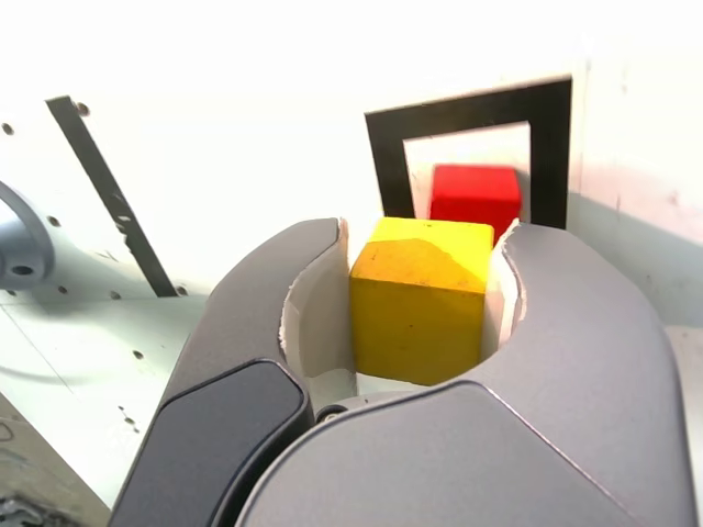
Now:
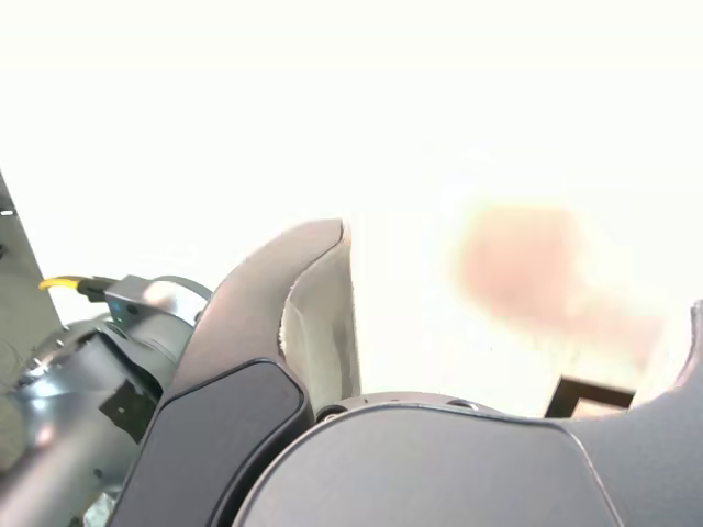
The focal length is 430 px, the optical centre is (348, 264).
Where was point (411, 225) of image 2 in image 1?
out of view
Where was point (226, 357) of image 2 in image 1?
on the gripper
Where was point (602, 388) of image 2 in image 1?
[426, 104]
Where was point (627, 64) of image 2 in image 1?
out of view
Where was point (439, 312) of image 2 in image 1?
[191, 74]
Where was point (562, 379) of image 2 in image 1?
[374, 113]
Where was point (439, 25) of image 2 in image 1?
out of view
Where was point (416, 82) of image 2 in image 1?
out of view
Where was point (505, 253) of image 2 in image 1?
out of view
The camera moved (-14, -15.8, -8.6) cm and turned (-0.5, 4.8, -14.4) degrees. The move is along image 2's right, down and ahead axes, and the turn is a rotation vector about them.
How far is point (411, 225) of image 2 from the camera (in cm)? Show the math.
Match in image 1: out of view, so can't triangulate
Depth ~ 27.9 cm
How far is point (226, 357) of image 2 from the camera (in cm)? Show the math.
Match in image 1: it moves with the camera, so can't triangulate
Depth ~ 7.5 cm
